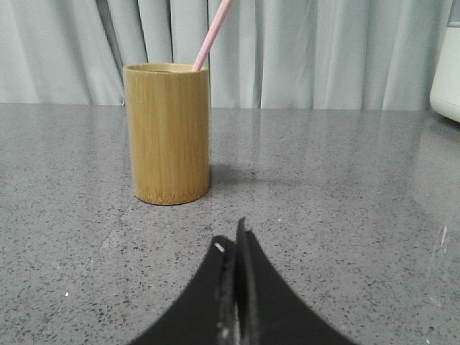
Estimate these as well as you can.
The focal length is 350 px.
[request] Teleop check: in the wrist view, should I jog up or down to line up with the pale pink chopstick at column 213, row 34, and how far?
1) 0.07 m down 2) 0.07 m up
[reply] 2
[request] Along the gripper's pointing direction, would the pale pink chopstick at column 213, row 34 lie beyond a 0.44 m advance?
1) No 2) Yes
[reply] 1
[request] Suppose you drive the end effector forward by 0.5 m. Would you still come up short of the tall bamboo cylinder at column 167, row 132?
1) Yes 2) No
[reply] 2
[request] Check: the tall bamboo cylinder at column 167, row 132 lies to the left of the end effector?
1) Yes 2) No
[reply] 1
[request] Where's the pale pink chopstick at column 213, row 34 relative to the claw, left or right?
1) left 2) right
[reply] 1
